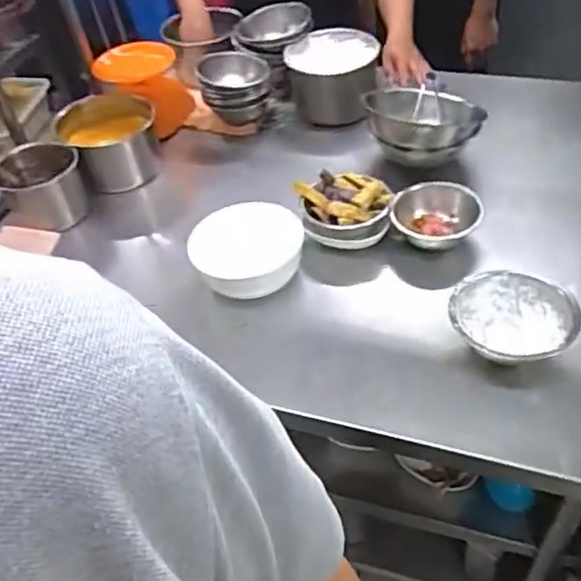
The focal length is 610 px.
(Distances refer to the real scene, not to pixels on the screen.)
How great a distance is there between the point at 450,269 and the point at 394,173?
10.81 inches

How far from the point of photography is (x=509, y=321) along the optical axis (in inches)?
35.29

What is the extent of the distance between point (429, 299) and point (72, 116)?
2.842ft

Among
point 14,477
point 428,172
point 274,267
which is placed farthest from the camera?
point 428,172

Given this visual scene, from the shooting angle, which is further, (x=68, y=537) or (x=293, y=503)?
(x=293, y=503)

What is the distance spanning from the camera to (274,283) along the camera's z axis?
983 mm

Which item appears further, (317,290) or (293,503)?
(317,290)

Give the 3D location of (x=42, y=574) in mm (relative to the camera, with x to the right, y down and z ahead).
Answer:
(-56, 65, 139)

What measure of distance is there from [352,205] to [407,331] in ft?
0.810

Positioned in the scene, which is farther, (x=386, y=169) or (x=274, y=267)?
(x=386, y=169)

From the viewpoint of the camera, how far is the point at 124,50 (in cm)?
139.4

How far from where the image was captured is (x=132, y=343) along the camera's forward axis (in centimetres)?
16.7

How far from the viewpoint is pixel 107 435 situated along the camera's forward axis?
0.148 m

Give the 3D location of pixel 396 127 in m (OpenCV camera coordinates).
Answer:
(0.197, -0.299, 1.139)

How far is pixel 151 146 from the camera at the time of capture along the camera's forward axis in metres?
1.369

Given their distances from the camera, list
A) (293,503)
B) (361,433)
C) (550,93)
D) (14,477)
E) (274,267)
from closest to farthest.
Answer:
(14,477) < (293,503) < (361,433) < (274,267) < (550,93)

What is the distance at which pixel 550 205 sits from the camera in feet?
3.770

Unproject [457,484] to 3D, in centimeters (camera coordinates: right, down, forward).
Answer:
(29.0, 33.6, 102.6)

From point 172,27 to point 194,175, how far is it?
1.681 feet

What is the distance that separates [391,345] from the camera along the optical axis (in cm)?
92.0

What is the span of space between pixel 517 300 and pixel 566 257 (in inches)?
11.16

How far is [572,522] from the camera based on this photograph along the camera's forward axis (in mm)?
825

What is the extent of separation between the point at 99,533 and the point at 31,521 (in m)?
0.016
